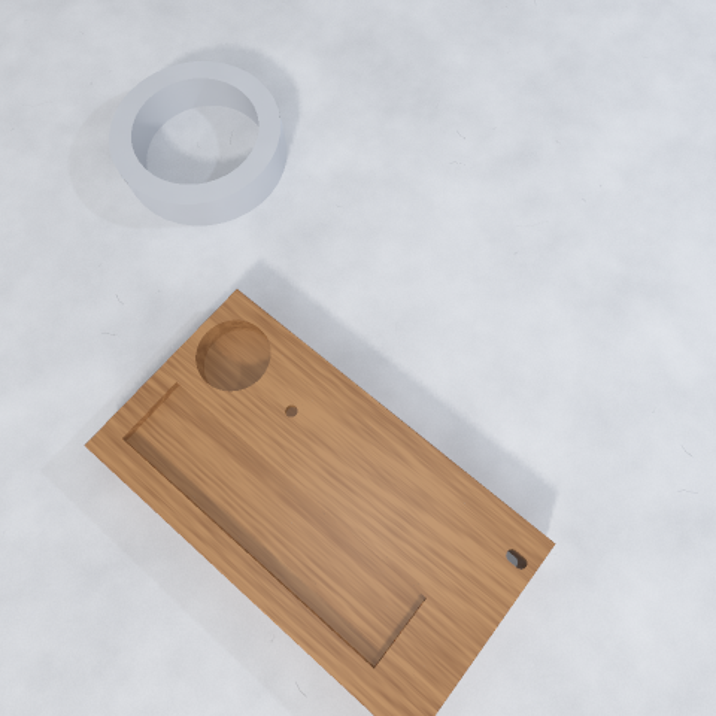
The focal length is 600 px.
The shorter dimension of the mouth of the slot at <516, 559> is 0.6 centimeters.
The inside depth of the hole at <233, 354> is 1.5 centimeters.
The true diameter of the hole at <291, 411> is 0.6 centimeters.
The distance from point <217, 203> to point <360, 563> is 21.5 centimeters.
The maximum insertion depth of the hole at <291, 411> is 0.5 centimeters.
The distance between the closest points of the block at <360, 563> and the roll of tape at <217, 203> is 5.7 centimeters.
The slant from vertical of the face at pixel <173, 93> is 1 degree.
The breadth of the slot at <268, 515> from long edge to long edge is 3.9 centimeters.
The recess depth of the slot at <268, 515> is 0.6 centimeters.
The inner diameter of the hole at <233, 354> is 4.0 centimeters.
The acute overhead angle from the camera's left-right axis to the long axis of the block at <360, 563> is 40 degrees.
